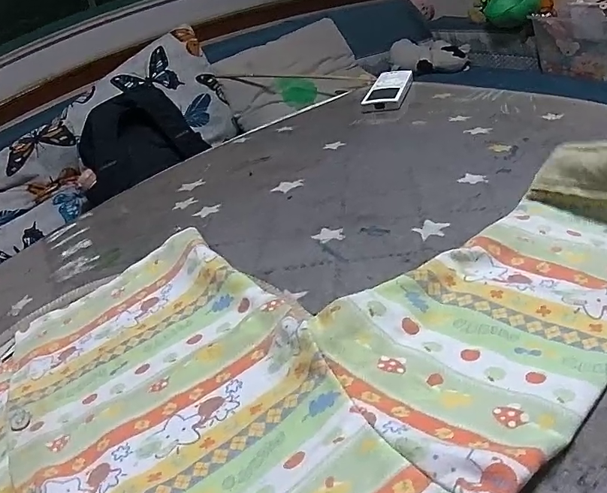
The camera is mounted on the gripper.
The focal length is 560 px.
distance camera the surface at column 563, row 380 Approx. 20.4 cm.
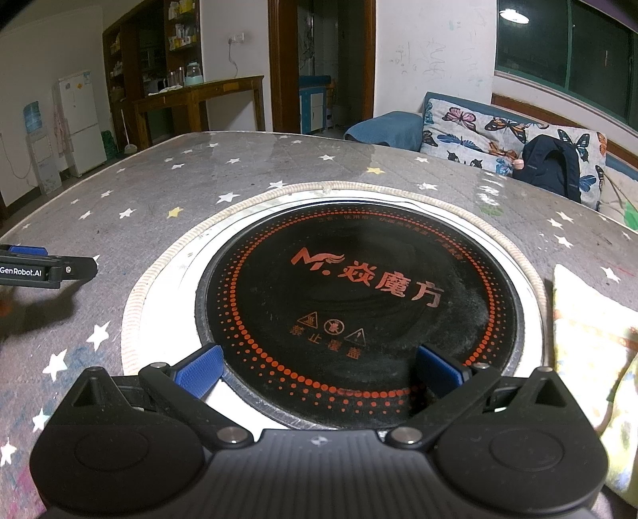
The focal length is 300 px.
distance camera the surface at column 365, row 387 Approx. 13.7 cm.
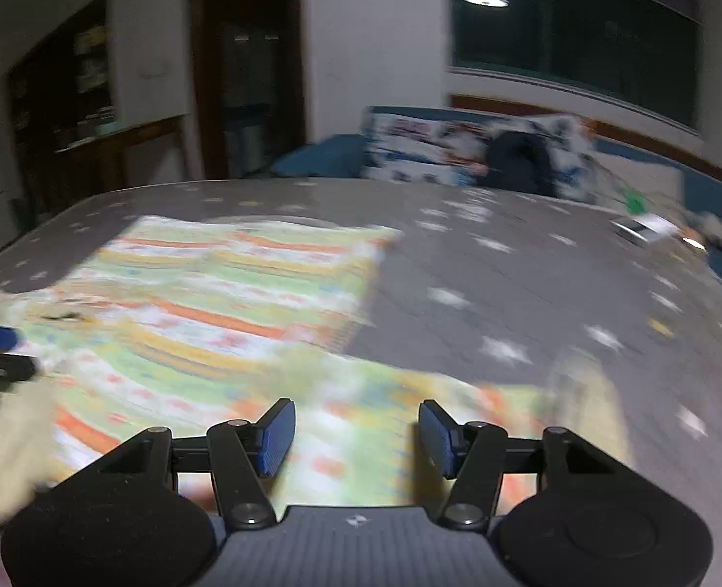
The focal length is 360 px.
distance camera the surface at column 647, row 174 Approx. 134.5 cm.
